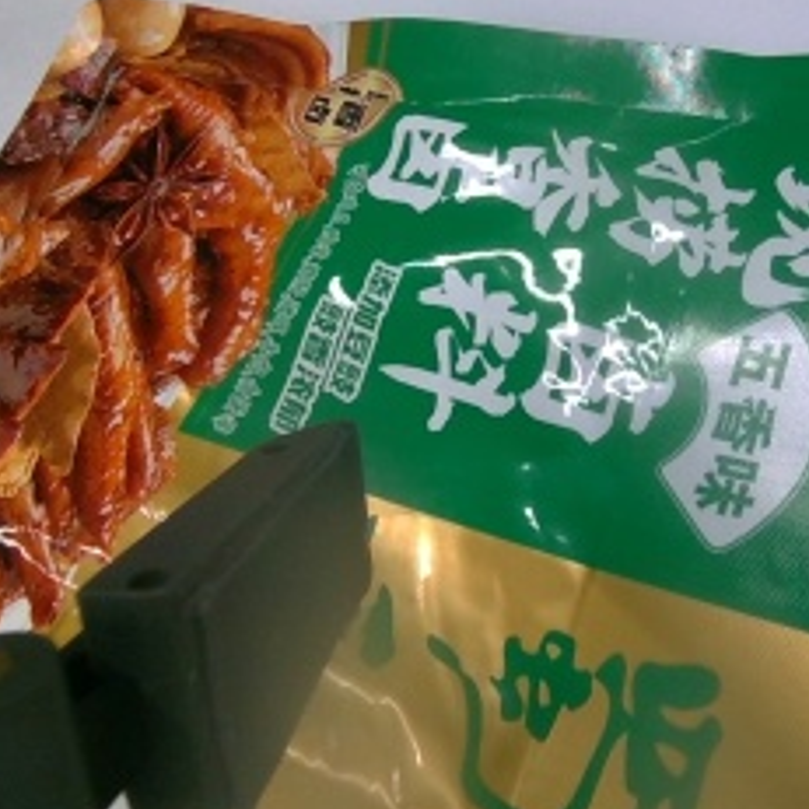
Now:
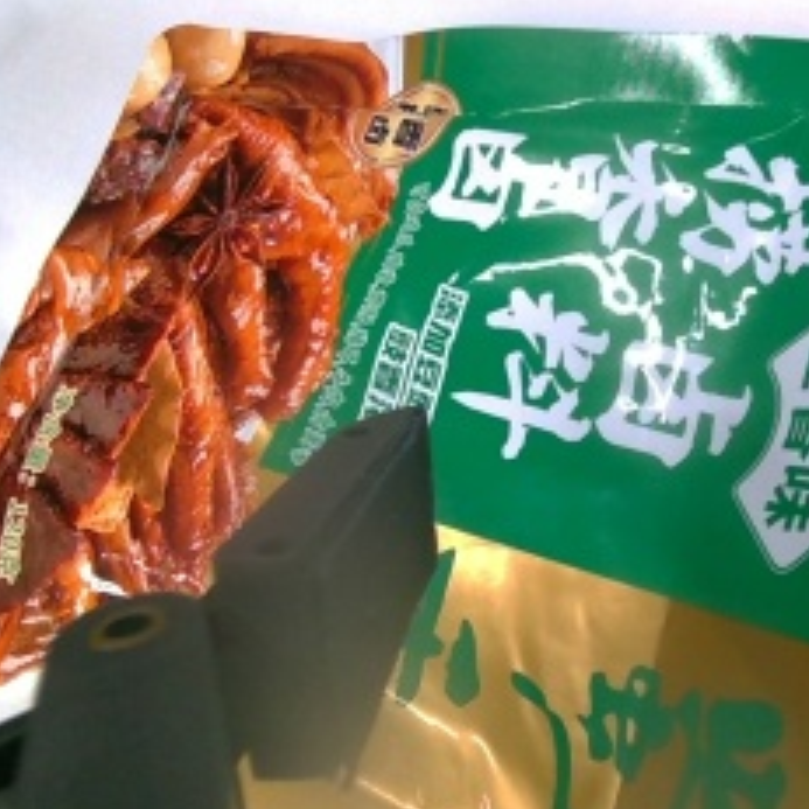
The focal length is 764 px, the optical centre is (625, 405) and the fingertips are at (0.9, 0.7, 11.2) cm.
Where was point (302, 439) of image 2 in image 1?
[226, 405]
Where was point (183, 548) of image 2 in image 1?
[92, 511]
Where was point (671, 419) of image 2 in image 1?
[593, 397]
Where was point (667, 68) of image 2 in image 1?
[605, 71]
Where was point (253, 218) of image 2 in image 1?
[185, 188]
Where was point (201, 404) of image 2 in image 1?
[119, 368]
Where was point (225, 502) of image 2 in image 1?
[140, 467]
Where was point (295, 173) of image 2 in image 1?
[231, 146]
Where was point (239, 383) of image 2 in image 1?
[162, 348]
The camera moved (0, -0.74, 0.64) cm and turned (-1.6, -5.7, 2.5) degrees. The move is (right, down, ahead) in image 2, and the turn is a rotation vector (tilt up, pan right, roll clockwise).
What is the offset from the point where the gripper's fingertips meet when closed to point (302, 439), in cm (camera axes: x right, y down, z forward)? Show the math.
In image 1: (226, 405)
Lens distortion: small
With the camera's turn undone = (226, 405) rotated by (1.6, 5.7, -2.5) degrees = (318, 399)
Shift in y = 399 - 439 = -40 px
Pixels from centre = 399 - 405 = -6 px
Depth = (focal length × move down - pixels from centre × move ahead) / shift = (764 × (-0.74) - (-6) × 0.64) / (-40) = (-565.36 - (-3.84)) / (-40) = -561.52 / (-40) = 14.0 cm
Right of the camera = (x - centre x) × depth / focal length = (302 - 625) × 14.0 / 764 = -5.9 cm
Down from the camera = (y - centre y) × depth / focal length = (439 - 405) × 14.0 / 764 = 0.6 cm
Offset = (right, down, depth) - fingertips = (-5.9, 0.6, 14.0) - (0.9, 0.7, 11.2) = (-6.8, -0.1, 2.8) cm
Would closing now pinch that exact spot? no
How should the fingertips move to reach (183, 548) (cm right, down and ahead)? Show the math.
In image 1: (92, 511)
Lens distortion: small
With the camera's turn undone = (92, 511) rotated by (1.6, 5.7, -2.5) degrees = (204, 504)
Shift in y = 504 - 548 = -44 px
Pixels from centre = 504 - 405 = 99 px
Depth = (focal length × move down - pixels from centre × move ahead) / shift = (764 × (-0.74) - 99 × 0.64) / (-44) = (-565.36 - 63.36) / (-44) = -628.72 / (-44) = 14.3 cm
Right of the camera = (x - centre x) × depth / focal length = (183 - 625) × 14.3 / 764 = -8.3 cm
Down from the camera = (y - centre y) × depth / focal length = (548 - 405) × 14.3 / 764 = 2.7 cm
Offset = (right, down, depth) - fingertips = (-8.3, 2.7, 14.3) - (0.9, 0.7, 11.2) = (-9.2, 2.0, 3.1) cm
Would closing now pinch that exact spot? no
